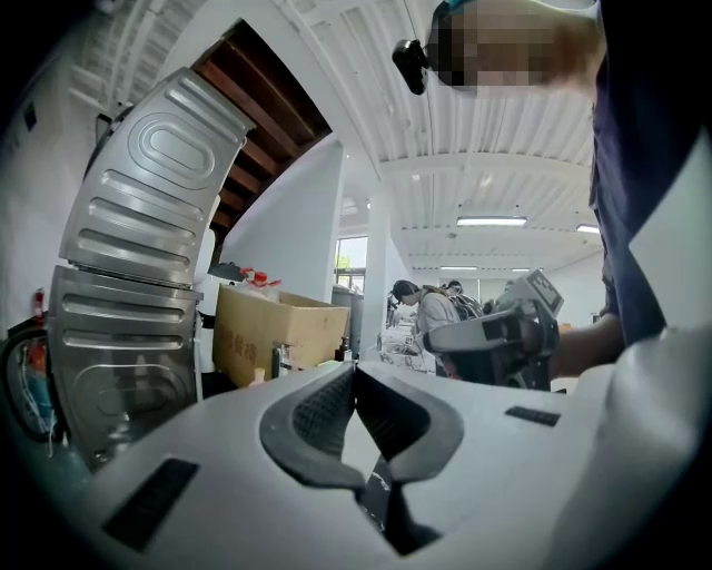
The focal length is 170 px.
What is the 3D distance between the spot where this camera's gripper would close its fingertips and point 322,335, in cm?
69.2

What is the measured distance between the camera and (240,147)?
1.852ft

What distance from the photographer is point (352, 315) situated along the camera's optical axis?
1.89 meters

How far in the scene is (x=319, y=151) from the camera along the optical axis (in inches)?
58.33

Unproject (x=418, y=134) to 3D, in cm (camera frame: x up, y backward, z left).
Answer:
(154.1, -132.3, -65.2)

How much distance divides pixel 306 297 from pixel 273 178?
1286 millimetres

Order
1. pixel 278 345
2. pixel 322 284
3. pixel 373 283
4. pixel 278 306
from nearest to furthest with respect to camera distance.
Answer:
pixel 278 345 → pixel 278 306 → pixel 322 284 → pixel 373 283

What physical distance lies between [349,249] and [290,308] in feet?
11.97

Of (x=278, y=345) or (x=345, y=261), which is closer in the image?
(x=278, y=345)

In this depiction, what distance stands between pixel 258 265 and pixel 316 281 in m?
0.75

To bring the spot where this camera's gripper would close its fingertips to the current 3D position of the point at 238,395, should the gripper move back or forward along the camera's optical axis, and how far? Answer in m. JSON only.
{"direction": "back", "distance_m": 0.047}

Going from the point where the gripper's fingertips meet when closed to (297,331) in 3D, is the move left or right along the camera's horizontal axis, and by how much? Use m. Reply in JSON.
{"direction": "left", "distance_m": 0.230}

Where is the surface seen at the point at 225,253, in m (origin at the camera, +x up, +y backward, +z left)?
(0.405, -1.869, 1.707)

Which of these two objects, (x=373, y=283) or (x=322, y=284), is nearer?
(x=322, y=284)

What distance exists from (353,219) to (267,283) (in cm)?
292.4

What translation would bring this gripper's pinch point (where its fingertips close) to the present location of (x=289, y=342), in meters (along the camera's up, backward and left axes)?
(-0.163, -0.470, 0.250)

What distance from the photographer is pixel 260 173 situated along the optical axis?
53.97 inches

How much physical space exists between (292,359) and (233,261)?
70.16 inches

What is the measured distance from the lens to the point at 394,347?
1.37 m

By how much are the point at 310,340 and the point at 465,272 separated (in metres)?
5.13

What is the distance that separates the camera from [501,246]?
3.40 metres

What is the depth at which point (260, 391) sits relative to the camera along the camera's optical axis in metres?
0.07

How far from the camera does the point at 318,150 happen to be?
4.896 ft

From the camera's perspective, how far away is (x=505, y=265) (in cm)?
363.2

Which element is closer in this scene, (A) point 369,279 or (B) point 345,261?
(A) point 369,279

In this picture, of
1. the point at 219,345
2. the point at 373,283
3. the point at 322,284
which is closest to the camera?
the point at 219,345

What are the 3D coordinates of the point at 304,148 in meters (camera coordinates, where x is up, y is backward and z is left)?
(1.310, -1.328, 0.493)
